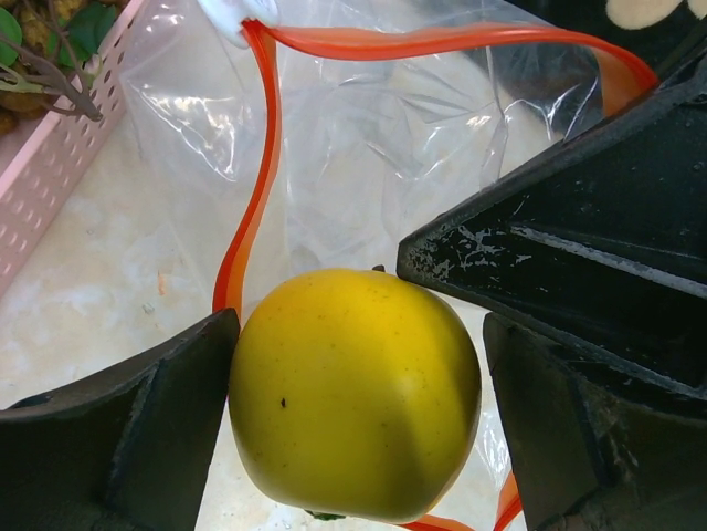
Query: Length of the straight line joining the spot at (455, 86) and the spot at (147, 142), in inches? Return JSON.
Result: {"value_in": 10.8}
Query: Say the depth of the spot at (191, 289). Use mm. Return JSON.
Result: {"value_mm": 288}
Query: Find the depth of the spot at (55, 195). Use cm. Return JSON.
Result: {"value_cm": 25.3}
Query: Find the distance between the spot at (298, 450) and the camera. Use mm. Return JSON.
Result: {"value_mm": 103}
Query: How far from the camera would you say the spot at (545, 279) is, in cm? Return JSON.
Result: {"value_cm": 10.8}
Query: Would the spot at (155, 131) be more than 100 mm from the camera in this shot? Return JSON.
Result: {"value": true}
